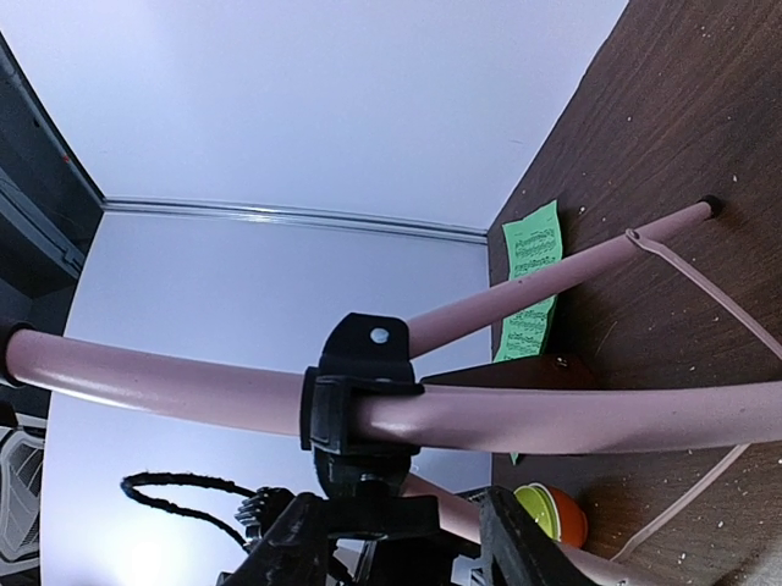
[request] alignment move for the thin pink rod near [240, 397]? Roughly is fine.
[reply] left by 44 millimetres and up by 19 millimetres
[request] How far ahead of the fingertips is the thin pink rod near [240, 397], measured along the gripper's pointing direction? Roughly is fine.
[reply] 21 millimetres
